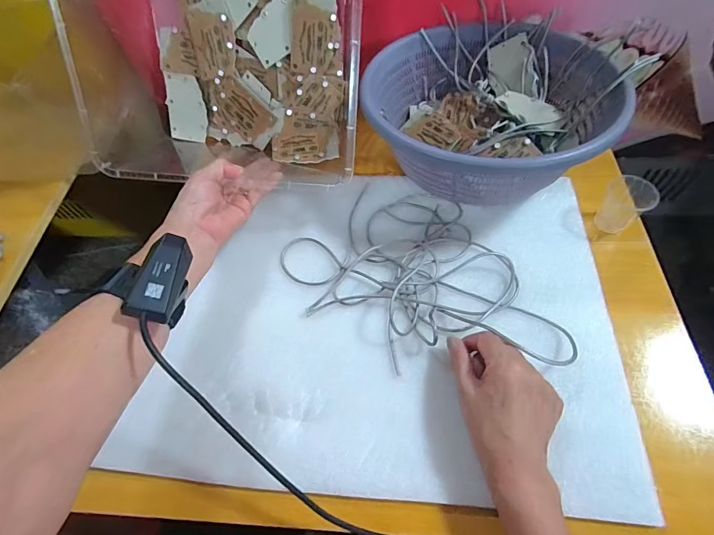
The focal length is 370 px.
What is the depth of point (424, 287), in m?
0.415
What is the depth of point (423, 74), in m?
0.439
